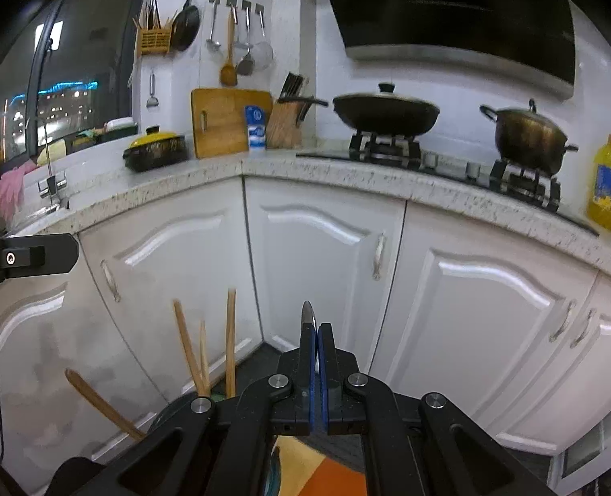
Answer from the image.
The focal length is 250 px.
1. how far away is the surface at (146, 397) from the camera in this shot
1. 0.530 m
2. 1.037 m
1.
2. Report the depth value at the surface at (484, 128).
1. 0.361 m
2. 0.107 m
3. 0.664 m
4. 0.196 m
3.
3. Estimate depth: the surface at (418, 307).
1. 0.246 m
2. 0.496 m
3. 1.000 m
2.
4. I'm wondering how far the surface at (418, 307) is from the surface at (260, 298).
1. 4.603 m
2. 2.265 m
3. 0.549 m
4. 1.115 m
3.
